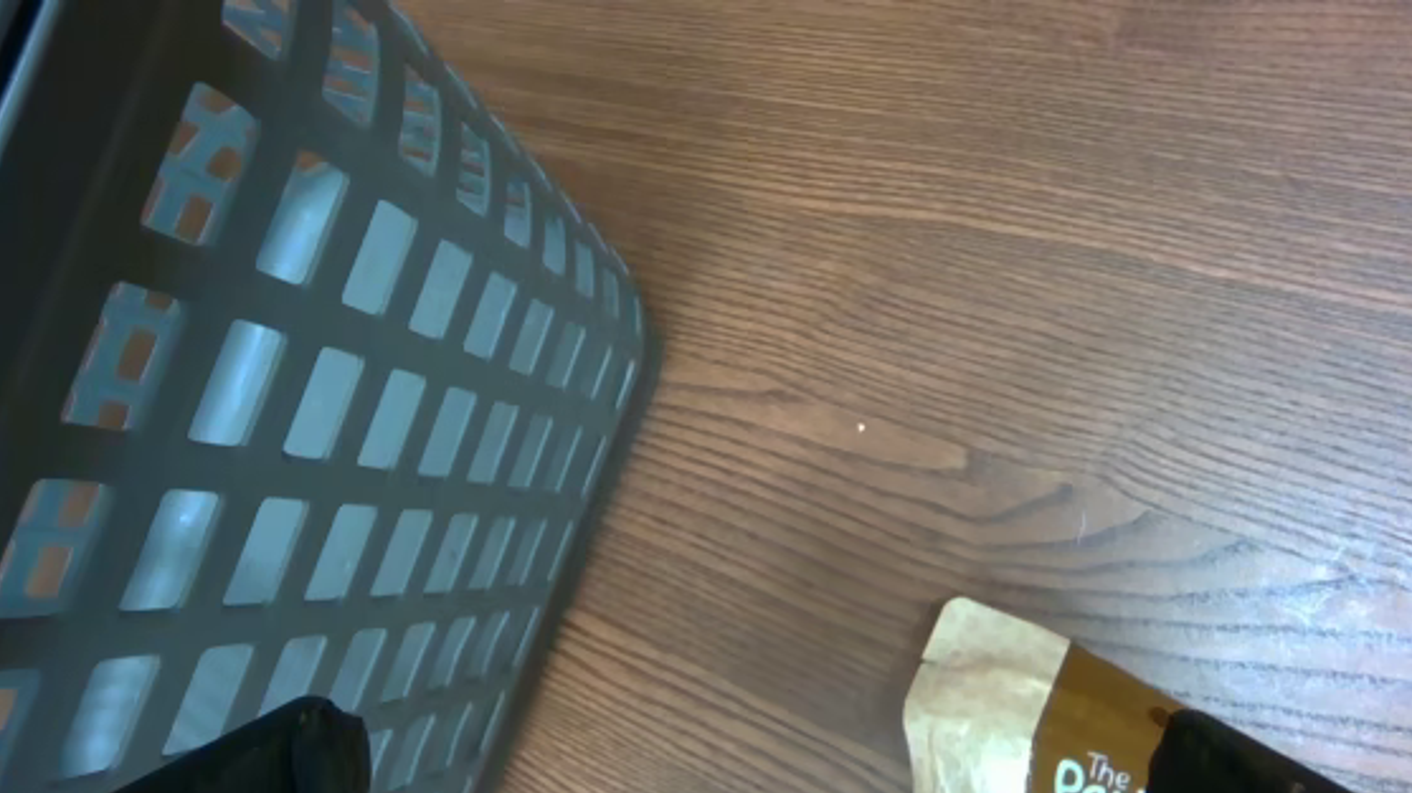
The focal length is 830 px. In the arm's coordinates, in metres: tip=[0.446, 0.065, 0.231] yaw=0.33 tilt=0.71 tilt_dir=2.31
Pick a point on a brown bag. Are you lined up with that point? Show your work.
Brown bag: at (1053, 758)
Where the gripper would land if it went straight down: (935, 656)
Error right in the picture ≈ 0.038 m
Error up in the picture ≈ -0.029 m
Picture right, in the arm's axes = (cos(yaw), sin(yaw)) = (cos(0.33), sin(0.33)) = (0.946, 0.324)
Picture up, in the arm's axes = (-sin(yaw), cos(yaw)) = (-0.324, 0.946)
Move = error right × picture right + error up × picture up = 0.038 × (0.946, 0.324) + (-0.029) × (-0.324, 0.946) = (0.045, -0.015) m
Target = tip + move = (0.446, 0.065) + (0.045, -0.015) = (0.491, 0.050) m
Distance to move = √(0.045² + (-0.015)²) = 0.047 m
Lined up (within 0.02 m)? 0.047 ≥ 0.02, so no
